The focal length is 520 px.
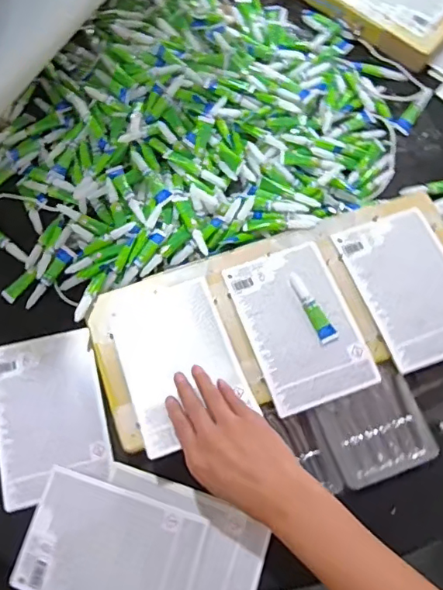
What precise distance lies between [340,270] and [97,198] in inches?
11.66

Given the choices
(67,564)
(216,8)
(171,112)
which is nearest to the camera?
(67,564)

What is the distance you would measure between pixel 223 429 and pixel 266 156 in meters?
0.34

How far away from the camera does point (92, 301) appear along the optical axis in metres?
0.56

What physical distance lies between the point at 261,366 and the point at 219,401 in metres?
0.07

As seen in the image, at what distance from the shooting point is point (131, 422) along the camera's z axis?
0.53 metres

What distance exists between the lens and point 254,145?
65.1cm

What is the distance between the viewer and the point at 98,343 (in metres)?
0.56

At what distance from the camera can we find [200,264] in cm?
59.4

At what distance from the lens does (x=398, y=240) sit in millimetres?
614

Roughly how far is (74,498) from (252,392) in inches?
8.25

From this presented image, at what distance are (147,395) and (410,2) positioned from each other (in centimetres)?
63.9

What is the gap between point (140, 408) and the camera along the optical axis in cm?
52.8

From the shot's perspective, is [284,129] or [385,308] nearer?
[385,308]

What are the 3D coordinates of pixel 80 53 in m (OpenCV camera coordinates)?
(-0.196, -0.337, 0.695)

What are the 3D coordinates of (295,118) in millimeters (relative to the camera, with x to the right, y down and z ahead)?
(95, -227, 666)

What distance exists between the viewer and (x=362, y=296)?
1.933 feet

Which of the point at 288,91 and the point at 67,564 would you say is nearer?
the point at 67,564

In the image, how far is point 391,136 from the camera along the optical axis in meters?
0.69

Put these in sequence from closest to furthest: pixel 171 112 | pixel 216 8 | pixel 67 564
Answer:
1. pixel 67 564
2. pixel 171 112
3. pixel 216 8

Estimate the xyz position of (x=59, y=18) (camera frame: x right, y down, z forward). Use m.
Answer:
(-0.177, -0.304, 0.544)

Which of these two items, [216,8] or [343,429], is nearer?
[343,429]

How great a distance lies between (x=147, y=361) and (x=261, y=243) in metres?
0.19
